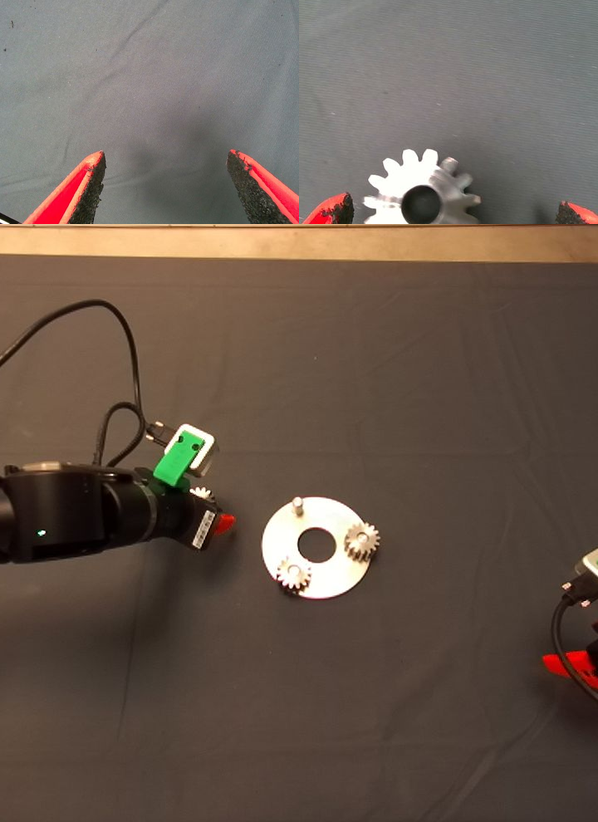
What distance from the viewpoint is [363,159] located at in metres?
0.124

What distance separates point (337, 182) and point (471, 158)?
0.059m

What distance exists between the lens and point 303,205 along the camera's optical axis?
4.62 inches

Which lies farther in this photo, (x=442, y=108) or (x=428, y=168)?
(x=442, y=108)

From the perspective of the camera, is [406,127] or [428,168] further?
[406,127]

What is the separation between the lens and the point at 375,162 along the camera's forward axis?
125 mm

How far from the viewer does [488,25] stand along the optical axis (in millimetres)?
145

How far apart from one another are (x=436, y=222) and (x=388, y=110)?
5.7 centimetres

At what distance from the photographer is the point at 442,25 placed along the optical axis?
0.144m

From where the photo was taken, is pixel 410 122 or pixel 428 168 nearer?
pixel 428 168

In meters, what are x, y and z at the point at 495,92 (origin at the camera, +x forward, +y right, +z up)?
(0.137, 0.022, 0.009)

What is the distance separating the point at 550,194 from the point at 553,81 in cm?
5.2

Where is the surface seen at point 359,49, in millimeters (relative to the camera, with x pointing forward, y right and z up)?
(137, -42, 29)

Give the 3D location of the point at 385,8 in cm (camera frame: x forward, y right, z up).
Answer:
(14.4, -3.1, 5.0)

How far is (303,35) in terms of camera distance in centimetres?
13.7

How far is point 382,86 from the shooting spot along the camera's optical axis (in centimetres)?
13.4

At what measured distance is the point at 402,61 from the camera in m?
0.138

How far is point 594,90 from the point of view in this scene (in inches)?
5.53

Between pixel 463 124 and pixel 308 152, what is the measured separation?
0.230 feet

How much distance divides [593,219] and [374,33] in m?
0.118
